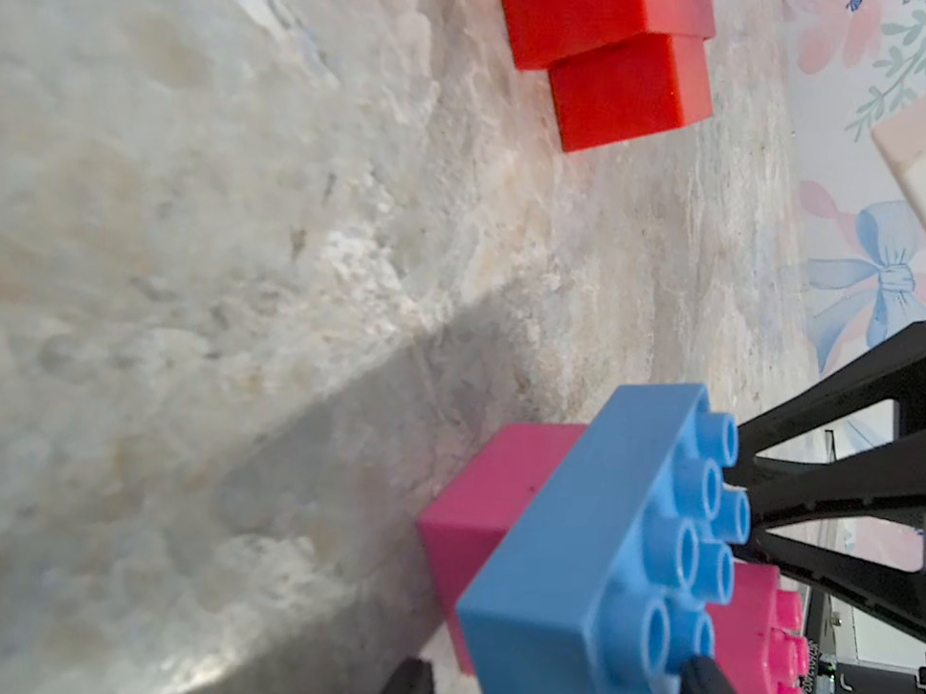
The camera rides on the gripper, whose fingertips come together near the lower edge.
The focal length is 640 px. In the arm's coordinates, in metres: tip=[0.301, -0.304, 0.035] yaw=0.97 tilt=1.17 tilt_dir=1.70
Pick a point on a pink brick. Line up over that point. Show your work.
Pink brick: pixel (497, 498)
Going straight down, the gripper lands at: (433, 655)
Offset right in the picture ≈ 0.003 m
Offset up in the picture ≈ 0.024 m
Picture right, in the arm's axes = (cos(yaw), sin(yaw)) = (cos(0.97), sin(0.97)) = (0.565, 0.825)
Picture up, in the arm's axes = (-sin(yaw), cos(yaw)) = (-0.825, 0.565)
Move = offset right · picture right + offset up · picture up = 0.003 · (0.565, 0.825) + 0.024 · (-0.825, 0.565) = (-0.018, 0.016) m
Goal = tip + move = (0.301, -0.304) + (-0.018, 0.016) = (0.283, -0.288) m
Length of the move = √((-0.018)² + 0.016²) = 0.024 m
Lined up to begin with (within 0.02 m)? 0.024 ≥ 0.02, so no
